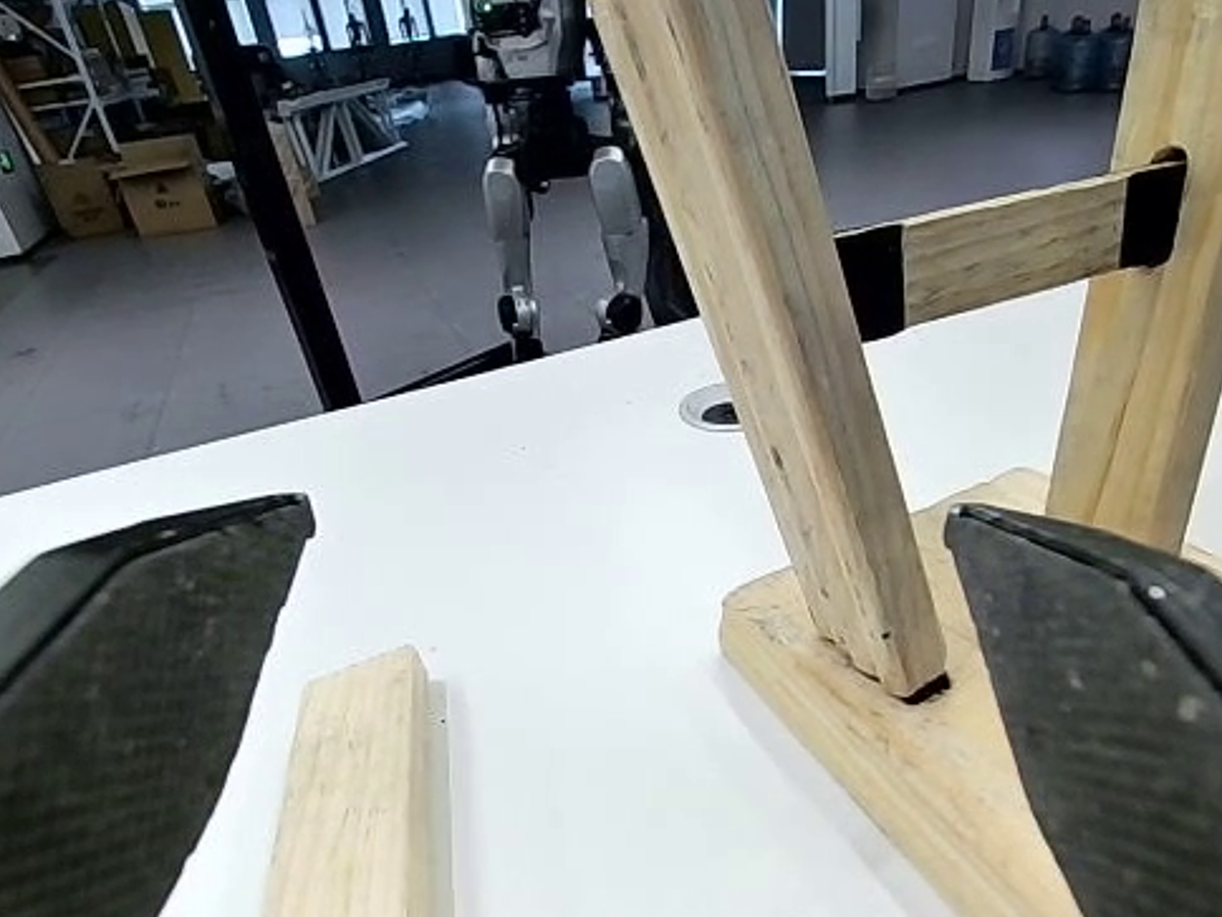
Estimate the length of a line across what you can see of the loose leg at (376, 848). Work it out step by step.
Physical span ≈ 4.4 cm
Endpoints: (273, 848), (448, 848)
Span in the image = 448 − 273 = 175 px
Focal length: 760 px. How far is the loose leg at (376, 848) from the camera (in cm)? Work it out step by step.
Distance = focal length × physical span / span in the image = 760 × 4.4 / 175 = 19.1 cm
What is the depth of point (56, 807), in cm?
5.5
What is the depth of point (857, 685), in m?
0.211
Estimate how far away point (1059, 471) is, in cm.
25.7
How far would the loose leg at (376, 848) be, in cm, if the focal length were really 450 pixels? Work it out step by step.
Distance = focal length × physical span / span in the image = 450 × 4.4 / 175 = 11.3 cm
